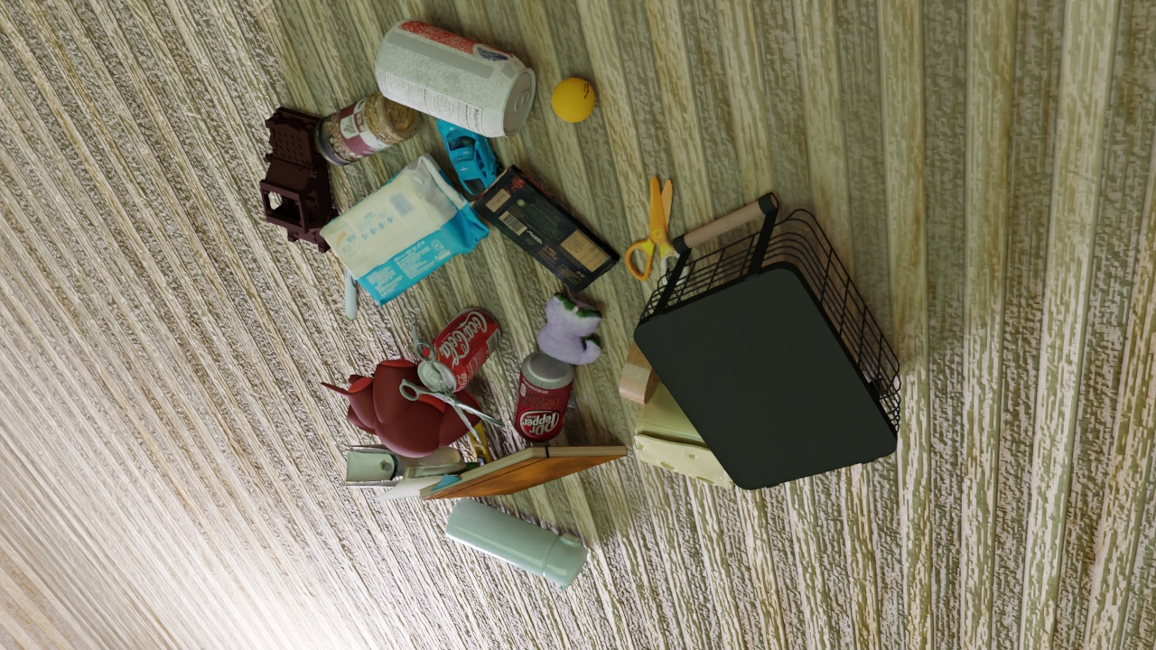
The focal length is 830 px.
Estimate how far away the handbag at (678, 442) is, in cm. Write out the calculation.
Opposite edges: (657, 386), (729, 488)
Physical size across the line of sight ≈ 14.0 cm
Size in pixels = √((729 − 657)² + (488 − 386)²) = 125 px
Depth = focal length × physical size ÷ size in pixels = 830 × 14.0 ÷ 125 = 93.0 cm
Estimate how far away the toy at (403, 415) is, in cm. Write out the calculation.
Opposite edges: (322, 384), (467, 431)
Physical size across the line of sight ≈ 20.1 cm
Size in pixels = √((467 − 322)² + (431 − 384)²) = 152 px
Depth = focal length × physical size ÷ size in pixels = 830 × 20.1 ÷ 152 = 109.8 cm
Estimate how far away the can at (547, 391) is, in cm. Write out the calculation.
Opposite edges: (549, 355), (531, 442)
Physical size across the line of sight ≈ 10.7 cm
Size in pixels = √((549 − 531)² + (442 − 355)²) = 89 px
Depth = focal length × physical size ÷ size in pixels = 830 × 10.7 ÷ 89 = 99.8 cm
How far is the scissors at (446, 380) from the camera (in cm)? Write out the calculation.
Opposite edges: (475, 310), (475, 440)
Physical size across the line of sight ≈ 14.7 cm
Size in pixels = 440 − 310 = 130 px
Depth = focal length × physical size ÷ size in pixels = 830 × 14.7 ÷ 130 = 93.9 cm
